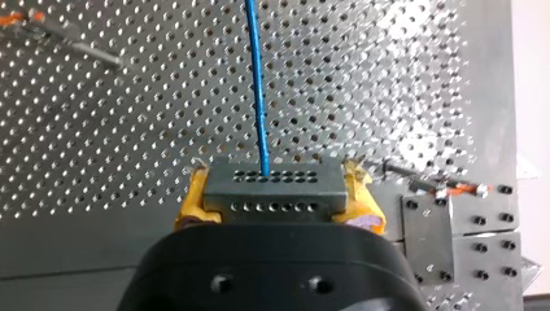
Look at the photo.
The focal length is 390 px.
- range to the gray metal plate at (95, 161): 42.4 cm
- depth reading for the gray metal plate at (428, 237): 41.9 cm
